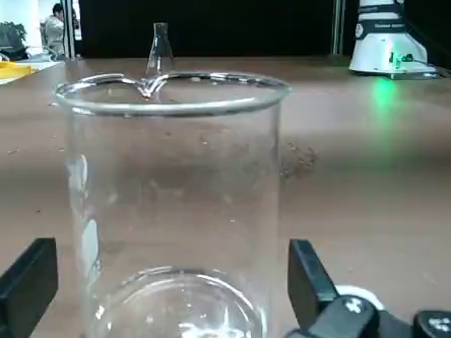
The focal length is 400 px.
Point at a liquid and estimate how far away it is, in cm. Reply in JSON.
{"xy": [170, 311], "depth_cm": 16.6}
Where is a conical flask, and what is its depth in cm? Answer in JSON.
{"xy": [160, 45], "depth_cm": 107.8}
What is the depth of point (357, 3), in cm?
163.6
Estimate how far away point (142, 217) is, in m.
0.166
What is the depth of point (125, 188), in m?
0.161
